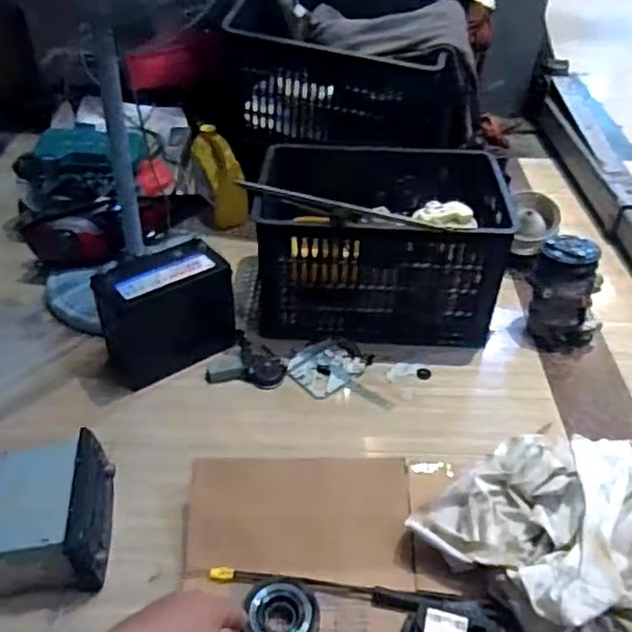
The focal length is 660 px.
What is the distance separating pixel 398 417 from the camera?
1.217m

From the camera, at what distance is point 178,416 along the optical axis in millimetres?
1195

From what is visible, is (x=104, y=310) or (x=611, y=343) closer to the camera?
(x=104, y=310)

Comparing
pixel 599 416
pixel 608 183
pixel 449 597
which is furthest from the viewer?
pixel 608 183

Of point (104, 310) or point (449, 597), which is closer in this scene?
point (449, 597)

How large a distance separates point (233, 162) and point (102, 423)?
0.814 metres

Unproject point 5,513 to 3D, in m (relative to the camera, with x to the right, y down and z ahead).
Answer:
(-0.427, 0.272, 0.902)

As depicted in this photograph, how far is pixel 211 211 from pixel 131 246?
29.6 centimetres

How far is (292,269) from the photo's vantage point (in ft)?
4.255

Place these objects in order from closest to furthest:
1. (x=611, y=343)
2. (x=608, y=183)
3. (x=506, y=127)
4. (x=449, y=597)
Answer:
(x=449, y=597) → (x=611, y=343) → (x=608, y=183) → (x=506, y=127)

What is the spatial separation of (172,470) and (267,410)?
0.693ft

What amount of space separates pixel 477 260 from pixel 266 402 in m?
0.487

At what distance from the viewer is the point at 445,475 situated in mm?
1039

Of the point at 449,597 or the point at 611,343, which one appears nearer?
the point at 449,597

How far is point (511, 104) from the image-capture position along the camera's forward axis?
2291mm

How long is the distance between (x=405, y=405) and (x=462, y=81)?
0.788 m

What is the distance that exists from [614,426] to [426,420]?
1.168ft

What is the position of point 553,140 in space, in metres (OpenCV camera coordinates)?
(0.757, -0.561, 2.093)

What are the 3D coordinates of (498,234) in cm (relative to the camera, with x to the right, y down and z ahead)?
(34.0, -15.2, 122.2)

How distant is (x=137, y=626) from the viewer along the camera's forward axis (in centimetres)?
41.8

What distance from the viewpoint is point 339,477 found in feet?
3.398

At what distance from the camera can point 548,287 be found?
133.9 cm

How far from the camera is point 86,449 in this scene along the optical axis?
100.7 cm
